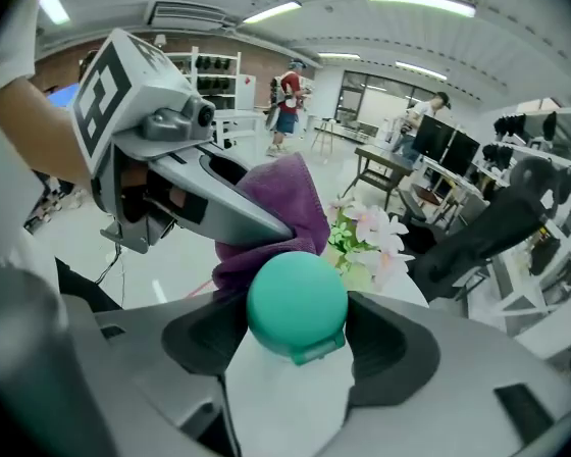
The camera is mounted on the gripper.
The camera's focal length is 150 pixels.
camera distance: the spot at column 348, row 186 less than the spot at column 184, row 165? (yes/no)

no

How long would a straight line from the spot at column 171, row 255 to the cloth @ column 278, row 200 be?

Around 132.1 centimetres, point to point.

